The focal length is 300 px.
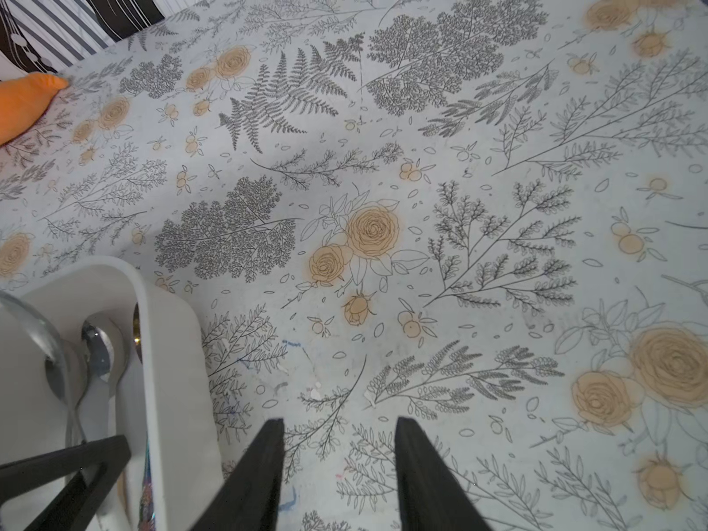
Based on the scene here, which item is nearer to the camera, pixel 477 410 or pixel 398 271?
pixel 477 410

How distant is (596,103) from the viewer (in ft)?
0.71

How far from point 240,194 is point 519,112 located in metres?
0.23

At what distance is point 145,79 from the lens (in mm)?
319

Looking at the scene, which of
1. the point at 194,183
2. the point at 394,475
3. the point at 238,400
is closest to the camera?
the point at 394,475

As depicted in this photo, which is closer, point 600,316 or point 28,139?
point 600,316

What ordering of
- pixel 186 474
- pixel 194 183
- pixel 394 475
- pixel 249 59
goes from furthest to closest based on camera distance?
pixel 249 59
pixel 194 183
pixel 394 475
pixel 186 474

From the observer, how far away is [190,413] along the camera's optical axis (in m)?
0.17

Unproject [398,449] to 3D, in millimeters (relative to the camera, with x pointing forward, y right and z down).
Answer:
(93, 14, 53)

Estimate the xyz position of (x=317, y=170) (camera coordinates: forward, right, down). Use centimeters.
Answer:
(24.3, -3.1, -7.3)

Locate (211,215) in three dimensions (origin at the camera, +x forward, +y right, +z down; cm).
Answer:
(24.9, -12.2, -4.0)

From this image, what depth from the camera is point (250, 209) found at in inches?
9.59

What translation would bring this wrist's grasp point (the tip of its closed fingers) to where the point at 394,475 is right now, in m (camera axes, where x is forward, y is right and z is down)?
(0.077, 0.027, 0.061)

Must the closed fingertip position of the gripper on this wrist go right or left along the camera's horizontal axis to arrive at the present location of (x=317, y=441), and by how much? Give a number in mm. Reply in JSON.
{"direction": "left", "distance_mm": 19}

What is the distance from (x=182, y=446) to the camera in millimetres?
151

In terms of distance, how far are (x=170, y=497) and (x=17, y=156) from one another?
1.385 ft

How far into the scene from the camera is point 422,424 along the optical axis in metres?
0.18

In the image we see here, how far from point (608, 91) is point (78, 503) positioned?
0.40 m

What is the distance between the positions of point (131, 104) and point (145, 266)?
188 mm

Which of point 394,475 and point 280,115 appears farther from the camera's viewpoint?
point 280,115

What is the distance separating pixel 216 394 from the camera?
0.667ft

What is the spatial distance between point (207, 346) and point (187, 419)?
0.200ft

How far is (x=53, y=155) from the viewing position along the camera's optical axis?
313 millimetres

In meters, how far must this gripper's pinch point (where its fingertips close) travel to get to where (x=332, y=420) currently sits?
0.10

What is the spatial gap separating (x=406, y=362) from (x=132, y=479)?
0.20 metres

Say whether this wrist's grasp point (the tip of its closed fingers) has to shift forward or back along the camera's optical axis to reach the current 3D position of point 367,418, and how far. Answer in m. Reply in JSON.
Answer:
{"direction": "forward", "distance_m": 0.088}

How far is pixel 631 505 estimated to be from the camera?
0.498 feet
